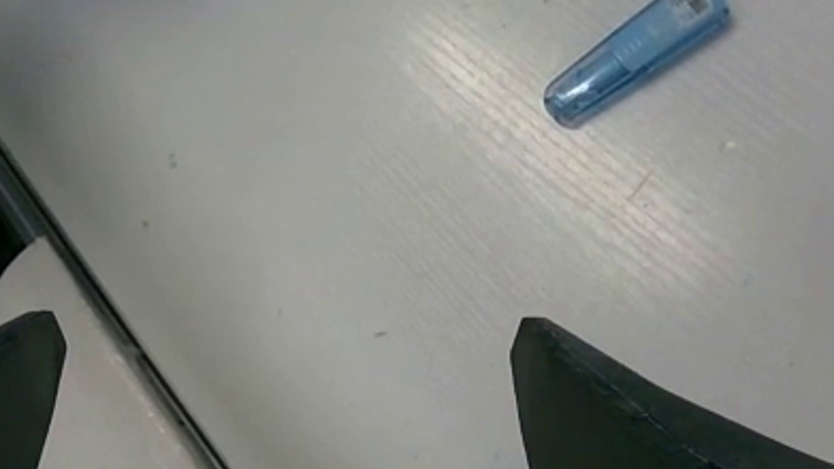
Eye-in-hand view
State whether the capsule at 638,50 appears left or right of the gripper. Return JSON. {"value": "right"}
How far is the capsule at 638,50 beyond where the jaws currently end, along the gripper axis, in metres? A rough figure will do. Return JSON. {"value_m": 0.21}
